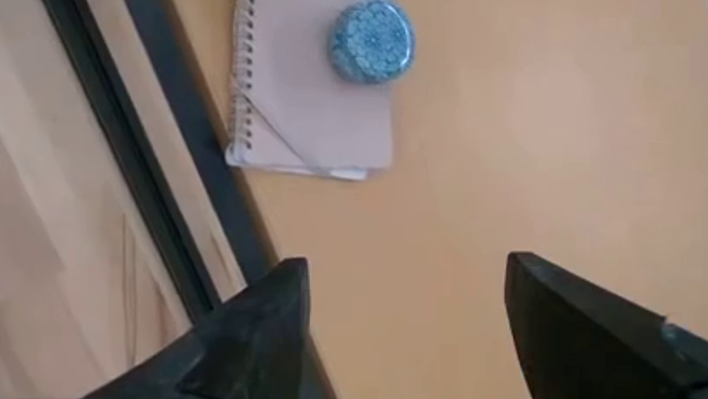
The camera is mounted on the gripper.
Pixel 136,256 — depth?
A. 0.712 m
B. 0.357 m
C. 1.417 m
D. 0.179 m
B. 0.357 m
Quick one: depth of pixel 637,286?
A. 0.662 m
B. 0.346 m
A. 0.662 m
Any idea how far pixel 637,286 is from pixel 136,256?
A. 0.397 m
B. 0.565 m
B. 0.565 m
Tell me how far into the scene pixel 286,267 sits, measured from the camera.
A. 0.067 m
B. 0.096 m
B. 0.096 m
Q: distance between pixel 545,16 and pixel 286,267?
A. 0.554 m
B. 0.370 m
A. 0.554 m
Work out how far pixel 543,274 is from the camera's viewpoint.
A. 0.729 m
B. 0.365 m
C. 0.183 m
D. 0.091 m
D. 0.091 m
